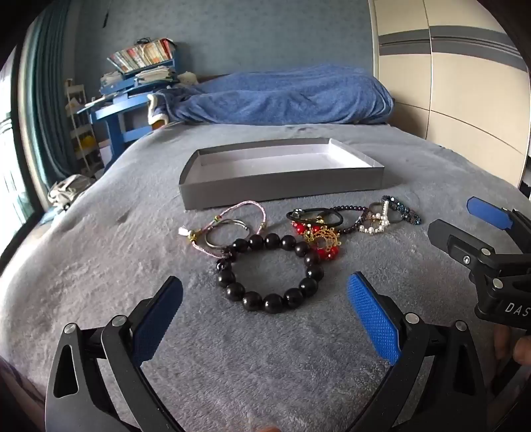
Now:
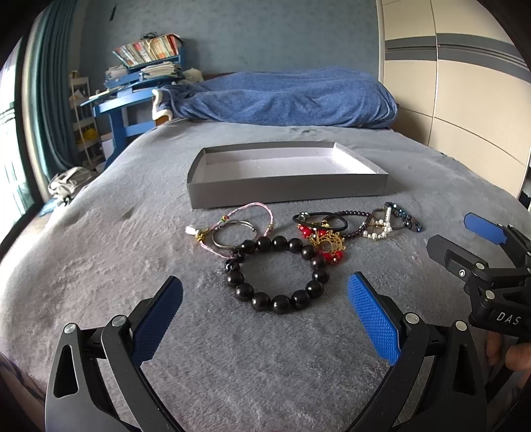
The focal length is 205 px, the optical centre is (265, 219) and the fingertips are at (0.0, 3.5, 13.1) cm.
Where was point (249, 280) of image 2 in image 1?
[240, 279]
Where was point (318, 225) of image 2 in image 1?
[312, 221]
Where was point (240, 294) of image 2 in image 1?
[231, 294]
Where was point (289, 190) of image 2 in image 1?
[283, 187]
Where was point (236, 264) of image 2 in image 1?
[227, 264]
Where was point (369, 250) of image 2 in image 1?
[366, 244]
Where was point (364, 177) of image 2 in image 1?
[360, 171]
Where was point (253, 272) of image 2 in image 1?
[244, 271]
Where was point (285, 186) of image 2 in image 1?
[279, 183]
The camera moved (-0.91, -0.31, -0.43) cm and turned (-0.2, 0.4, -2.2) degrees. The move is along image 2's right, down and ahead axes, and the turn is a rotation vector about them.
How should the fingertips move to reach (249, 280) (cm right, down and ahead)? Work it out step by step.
Match in image 1: (240, 279)
Lens distortion: small
Without the rotation = (240, 279) rotated by (0.2, -0.4, 2.2) degrees = (236, 277)
Parallax in x = 236 − 249 = -13 px
Pixels from centre = 236 − 265 = -29 px
Depth = (focal length × move right − pixels from centre × move ahead) ÷ parallax = (205 × (-0.91) − (-29) × (-0.43)) ÷ (-13) = (-186.55 − 12.47) ÷ (-13) = -199.02 ÷ (-13) = 15.3 cm
Right of the camera ≈ -1.3 cm
Down from the camera ≈ 4.7 cm
Offset = (right, down, depth) − fingertips = (-1.3, 4.7, 15.3) − (0.0, 3.5, 13.1) = (-1.3, 1.2, 2.2) cm
Between the fingers? no
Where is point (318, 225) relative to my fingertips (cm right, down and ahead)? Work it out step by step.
Match in image 1: (312, 221)
Lens distortion: small
Without the rotation = (312, 221) rotated by (0.2, -0.4, 2.2) degrees = (310, 222)
Parallax in x = 310 − 318 = -8 px, too small to triangulate
Depth by eye ≈ 20.9 cm
Right of the camera = (x − centre x) × depth ÷ focal length = (318 − 265) × 20.9 ÷ 205 = 5.4 cm
Down from the camera = (y − centre y) × depth ÷ focal length = (225 − 219) × 20.9 ÷ 205 = 0.6 cm
Offset = (right, down, depth) − fingertips = (5.4, 0.6, 20.9) − (0.0, 3.5, 13.1) = (5.4, -2.9, 7.8) cm
Between the fingers? no
